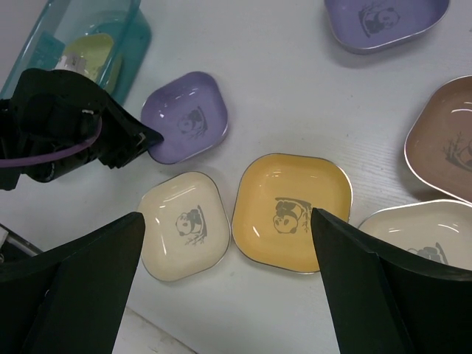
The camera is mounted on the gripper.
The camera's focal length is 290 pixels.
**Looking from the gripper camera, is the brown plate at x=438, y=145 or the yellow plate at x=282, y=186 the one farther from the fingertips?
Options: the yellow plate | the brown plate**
the brown plate

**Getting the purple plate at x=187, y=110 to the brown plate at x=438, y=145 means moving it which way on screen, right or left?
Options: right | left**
right

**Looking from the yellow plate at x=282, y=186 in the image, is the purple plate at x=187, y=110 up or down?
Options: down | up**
up

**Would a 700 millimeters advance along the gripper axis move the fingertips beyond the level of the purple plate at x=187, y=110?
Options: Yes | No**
Yes

